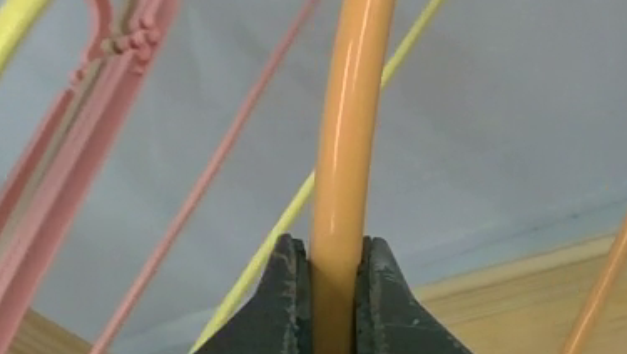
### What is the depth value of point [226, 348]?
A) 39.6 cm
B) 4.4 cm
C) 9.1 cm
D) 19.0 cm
C)

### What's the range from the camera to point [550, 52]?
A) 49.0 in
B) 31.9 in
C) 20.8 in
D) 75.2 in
C)

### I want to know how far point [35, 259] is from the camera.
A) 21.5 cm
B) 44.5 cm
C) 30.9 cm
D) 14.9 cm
C)

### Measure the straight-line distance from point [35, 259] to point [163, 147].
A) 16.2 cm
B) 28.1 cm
B)

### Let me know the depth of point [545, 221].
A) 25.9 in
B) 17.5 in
A)

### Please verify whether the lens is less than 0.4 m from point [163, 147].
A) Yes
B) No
B)

